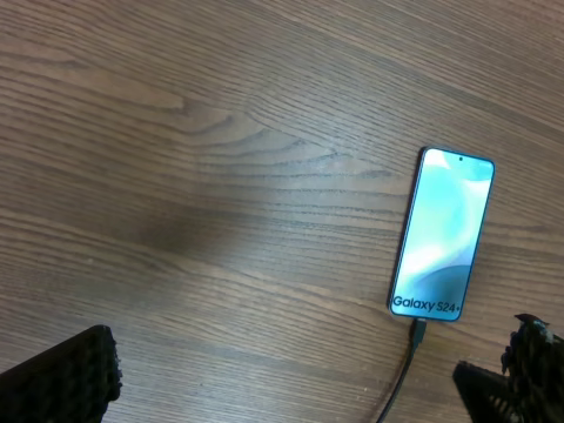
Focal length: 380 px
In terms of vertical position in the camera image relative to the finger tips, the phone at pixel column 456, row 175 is further up.
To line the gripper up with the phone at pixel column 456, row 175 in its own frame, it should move 14.0 cm right and 4.9 cm down.
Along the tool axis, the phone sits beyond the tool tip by 25.4 cm.
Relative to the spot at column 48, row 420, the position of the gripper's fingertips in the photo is higher.
